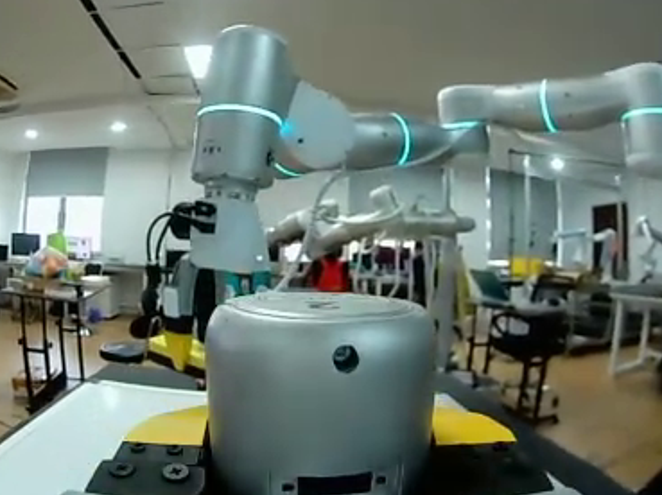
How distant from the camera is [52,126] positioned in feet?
11.68

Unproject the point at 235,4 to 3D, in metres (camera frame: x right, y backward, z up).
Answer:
(-0.644, -2.150, 1.660)

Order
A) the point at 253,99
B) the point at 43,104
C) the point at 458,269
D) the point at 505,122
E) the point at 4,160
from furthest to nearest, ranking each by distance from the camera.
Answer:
the point at 4,160 > the point at 43,104 > the point at 458,269 > the point at 505,122 > the point at 253,99

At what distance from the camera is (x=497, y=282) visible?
228.1 cm

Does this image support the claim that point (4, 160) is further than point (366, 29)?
Yes

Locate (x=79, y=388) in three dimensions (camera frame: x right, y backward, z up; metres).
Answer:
(-0.389, -0.467, -0.220)

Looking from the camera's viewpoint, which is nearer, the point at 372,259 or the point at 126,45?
the point at 126,45

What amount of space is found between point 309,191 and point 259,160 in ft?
14.04

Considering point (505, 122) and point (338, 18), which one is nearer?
point (505, 122)

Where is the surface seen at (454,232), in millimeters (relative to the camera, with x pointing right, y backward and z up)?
(673, -1992, 82)

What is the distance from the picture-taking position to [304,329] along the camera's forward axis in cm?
6.7

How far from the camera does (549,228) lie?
4.48 metres

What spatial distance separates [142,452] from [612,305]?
200.27 inches

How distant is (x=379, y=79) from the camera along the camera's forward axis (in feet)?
10.97

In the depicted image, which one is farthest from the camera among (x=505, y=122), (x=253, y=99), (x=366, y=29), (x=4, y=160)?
(x=4, y=160)

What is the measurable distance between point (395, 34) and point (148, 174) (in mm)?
3439

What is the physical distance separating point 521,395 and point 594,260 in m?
3.53

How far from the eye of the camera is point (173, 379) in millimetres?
583

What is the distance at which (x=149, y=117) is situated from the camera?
3832 millimetres

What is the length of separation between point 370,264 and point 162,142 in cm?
307.9

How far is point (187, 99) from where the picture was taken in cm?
354.9

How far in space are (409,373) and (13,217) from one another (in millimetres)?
5854

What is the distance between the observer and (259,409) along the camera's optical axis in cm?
6.7
